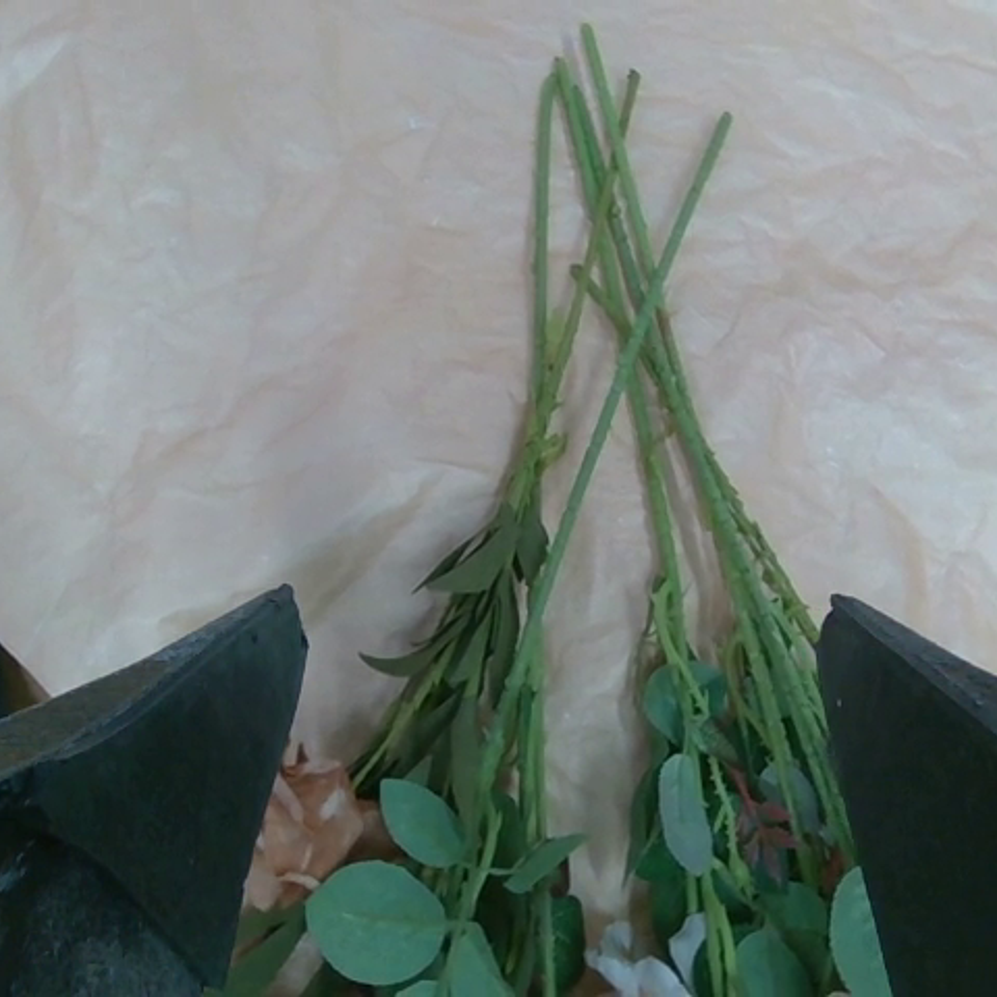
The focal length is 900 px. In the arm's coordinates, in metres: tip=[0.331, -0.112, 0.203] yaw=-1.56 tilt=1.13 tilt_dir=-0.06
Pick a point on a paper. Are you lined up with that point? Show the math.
Paper: at (102, 244)
Spot straight below the gripper: (492, 667)
Error right in the picture ~ -0.144 m
Error up in the picture ~ 0.149 m
Picture right, in the arm's axes = (cos(yaw), sin(yaw)) = (cos(-1.56), sin(-1.56)) = (0.011, -1.000)
Picture up, in the arm's axes = (-sin(yaw), cos(yaw)) = (1.000, 0.011)
Move = error right * picture right + error up * picture up = -0.144 * (0.011, -1.000) + 0.149 * (1.000, 0.011) = (0.147, 0.146) m
Goal = tip + move = (0.331, -0.112) + (0.147, 0.146) = (0.478, 0.034) m
Distance to move = sqrt(0.147**2 + 0.146**2) = 0.207 m
Lined up (within 0.02 m)? 0.207 >= 0.02, so no
